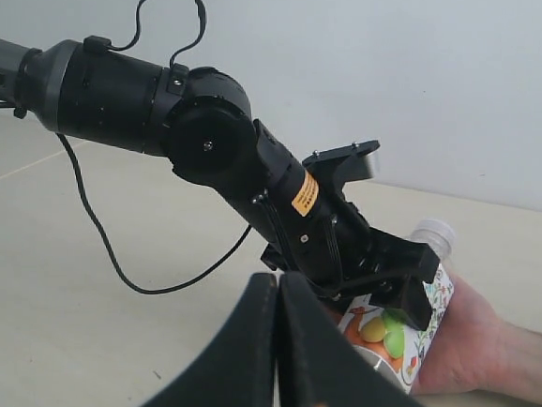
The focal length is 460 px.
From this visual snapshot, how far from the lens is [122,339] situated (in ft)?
1.698

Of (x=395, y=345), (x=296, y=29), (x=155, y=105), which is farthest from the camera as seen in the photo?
(x=296, y=29)

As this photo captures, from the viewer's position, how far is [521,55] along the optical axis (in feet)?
1.963

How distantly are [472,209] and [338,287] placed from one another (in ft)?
1.403

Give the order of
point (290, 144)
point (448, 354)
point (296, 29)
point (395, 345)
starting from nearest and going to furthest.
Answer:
point (395, 345) < point (448, 354) < point (296, 29) < point (290, 144)

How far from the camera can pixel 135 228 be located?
0.720 meters

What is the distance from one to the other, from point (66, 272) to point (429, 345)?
476 millimetres

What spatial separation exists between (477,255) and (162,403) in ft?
1.996

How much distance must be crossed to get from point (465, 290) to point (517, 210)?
34.7 cm

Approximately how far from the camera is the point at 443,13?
2.034 ft

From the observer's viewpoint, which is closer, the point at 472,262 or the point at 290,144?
the point at 472,262

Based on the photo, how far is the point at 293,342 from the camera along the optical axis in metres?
0.086

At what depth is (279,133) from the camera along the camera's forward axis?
857mm

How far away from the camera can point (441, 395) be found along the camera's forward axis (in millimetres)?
430

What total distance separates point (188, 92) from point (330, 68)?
48.7 cm

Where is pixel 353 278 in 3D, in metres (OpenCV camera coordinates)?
(0.064, 0.058, 0.360)

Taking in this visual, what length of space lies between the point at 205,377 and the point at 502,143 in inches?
27.34

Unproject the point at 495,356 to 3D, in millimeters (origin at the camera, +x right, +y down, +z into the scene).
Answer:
(180, 122, 379)

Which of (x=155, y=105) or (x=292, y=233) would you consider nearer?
(x=155, y=105)

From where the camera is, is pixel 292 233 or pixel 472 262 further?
pixel 472 262

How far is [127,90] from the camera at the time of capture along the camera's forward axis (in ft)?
0.965

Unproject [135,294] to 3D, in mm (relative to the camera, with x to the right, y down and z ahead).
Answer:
(-167, 112, 582)

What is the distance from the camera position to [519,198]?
0.692 metres
